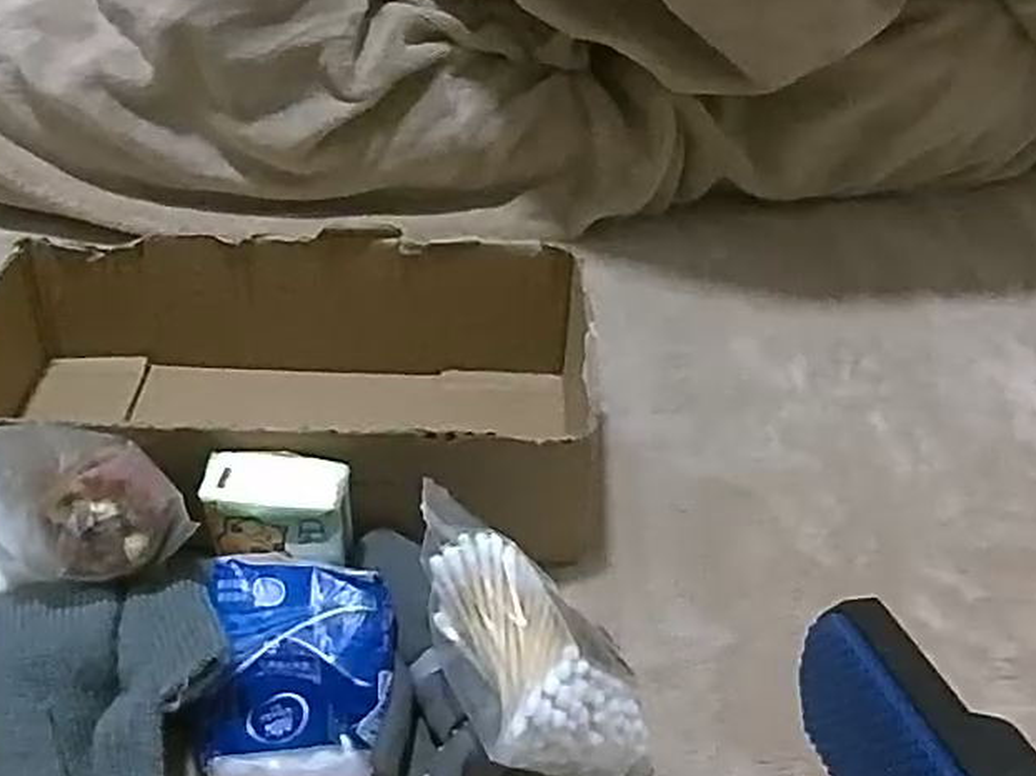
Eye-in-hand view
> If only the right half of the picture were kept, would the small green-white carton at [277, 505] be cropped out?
yes
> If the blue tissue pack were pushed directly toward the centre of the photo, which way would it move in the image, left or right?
right
